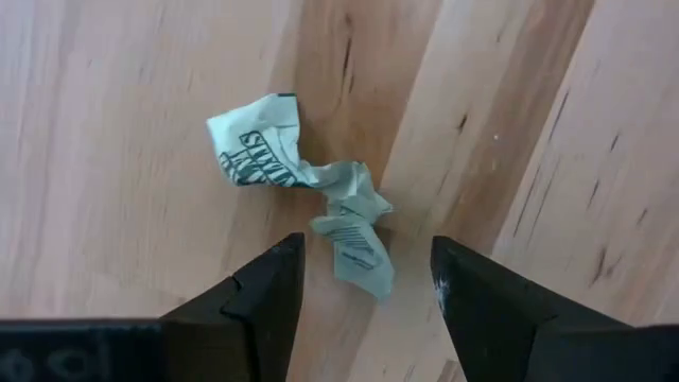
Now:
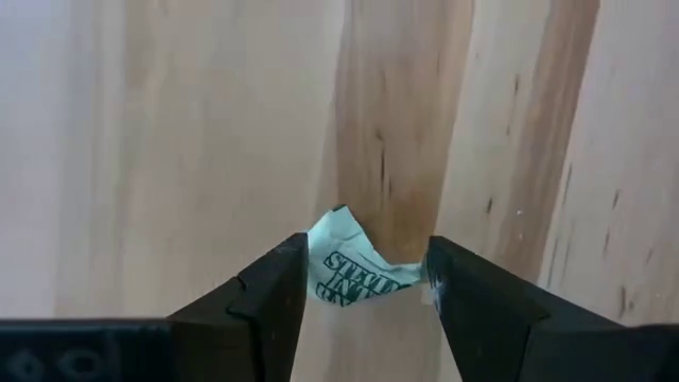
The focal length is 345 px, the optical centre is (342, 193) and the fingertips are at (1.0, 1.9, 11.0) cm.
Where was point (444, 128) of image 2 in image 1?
[423, 24]
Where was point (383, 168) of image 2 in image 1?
[347, 58]
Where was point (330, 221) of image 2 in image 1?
[268, 104]
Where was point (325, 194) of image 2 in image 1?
[279, 75]
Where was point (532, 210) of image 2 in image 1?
[512, 136]
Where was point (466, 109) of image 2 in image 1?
[452, 7]
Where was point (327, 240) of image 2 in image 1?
[253, 118]
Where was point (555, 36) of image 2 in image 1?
out of view
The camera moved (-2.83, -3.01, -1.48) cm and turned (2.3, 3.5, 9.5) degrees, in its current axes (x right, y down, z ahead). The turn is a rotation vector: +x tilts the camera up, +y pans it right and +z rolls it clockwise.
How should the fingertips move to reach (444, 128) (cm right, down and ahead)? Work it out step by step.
Match in image 1: (423, 24)
Lens distortion: small
With the camera's turn undone = (423, 24) rotated by (-2.3, -3.5, -9.5) degrees = (373, 33)
Disparity in y = 33 - 128 = -95 px
Pixels from centre = 33 - 193 = -160 px
Depth = (focal length * move down - pixels from centre * move ahead) / disparity = (345 * (-3.01) - (-160) * (-1.48)) / (-95) = (-1038.45 - 236.8) / (-95) = -1275.25 / (-95) = 13.4 cm
Right of the camera = (x - centre x) * depth / focal length = (444 - 342) * 13.4 / 345 = 4.0 cm
Down from the camera = (y - centre y) * depth / focal length = (128 - 193) * 13.4 / 345 = -2.5 cm
Offset = (right, down, depth) - fingertips = (4.0, -2.5, 13.4) - (1.0, 1.9, 11.0) = (3.0, -4.4, 2.4) cm
Between the fingers? no
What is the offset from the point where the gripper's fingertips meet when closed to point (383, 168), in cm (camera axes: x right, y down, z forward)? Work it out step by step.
Match in image 1: (347, 58)
Lens distortion: small
With the camera's turn undone = (347, 58) rotated by (-2.3, -3.5, -9.5) degrees = (305, 76)
Disparity in y = 76 - 168 = -92 px
Pixels from centre = 76 - 193 = -117 px
Depth = (focal length * move down - pixels from centre * move ahead) / disparity = (345 * (-3.01) - (-117) * (-1.48)) / (-92) = (-1038.45 - 173.16) / (-92) = -1211.61 / (-92) = 13.2 cm
Right of the camera = (x - centre x) * depth / focal length = (383 - 342) * 13.2 / 345 = 1.6 cm
Down from the camera = (y - centre y) * depth / focal length = (168 - 193) * 13.2 / 345 = -1.0 cm
Offset = (right, down, depth) - fingertips = (1.6, -1.0, 13.2) - (1.0, 1.9, 11.0) = (0.6, -2.9, 2.2) cm
Between the fingers? no
